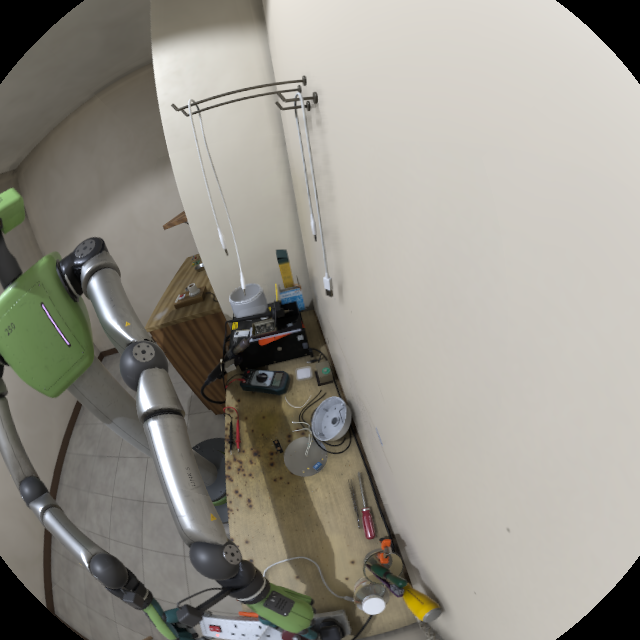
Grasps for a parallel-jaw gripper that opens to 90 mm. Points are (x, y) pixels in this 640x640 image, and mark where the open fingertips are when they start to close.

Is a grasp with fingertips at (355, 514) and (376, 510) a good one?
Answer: Yes

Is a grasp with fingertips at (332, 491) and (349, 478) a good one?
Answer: No

